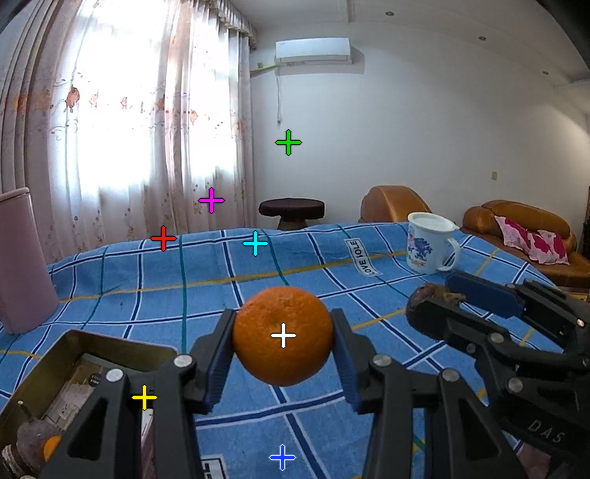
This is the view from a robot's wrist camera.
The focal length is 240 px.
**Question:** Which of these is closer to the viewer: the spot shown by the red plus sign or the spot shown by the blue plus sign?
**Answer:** Depth-wise, of the spot shown by the red plus sign and the spot shown by the blue plus sign, the nearer is the spot shown by the blue plus sign.

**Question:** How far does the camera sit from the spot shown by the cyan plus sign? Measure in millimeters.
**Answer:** Measured from the camera, the spot shown by the cyan plus sign is 403 millimeters away.

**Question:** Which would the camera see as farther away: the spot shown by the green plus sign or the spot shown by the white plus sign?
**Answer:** When the spot shown by the green plus sign and the spot shown by the white plus sign are compared by camera distance, the farther is the spot shown by the green plus sign.

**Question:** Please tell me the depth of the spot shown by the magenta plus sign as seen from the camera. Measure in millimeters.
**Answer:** The depth of the spot shown by the magenta plus sign is 1807 millimeters.

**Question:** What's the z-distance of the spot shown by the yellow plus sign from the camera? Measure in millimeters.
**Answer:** From where the picture was taken, the spot shown by the yellow plus sign is about 54 millimeters away.

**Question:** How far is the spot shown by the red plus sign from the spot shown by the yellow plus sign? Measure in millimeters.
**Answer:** A straight line from the spot shown by the red plus sign to the spot shown by the yellow plus sign would be 388 millimeters long.

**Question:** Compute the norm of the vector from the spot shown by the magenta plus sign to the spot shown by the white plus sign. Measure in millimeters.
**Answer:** The direct distance between the spot shown by the magenta plus sign and the spot shown by the white plus sign works out to 1873 millimeters.

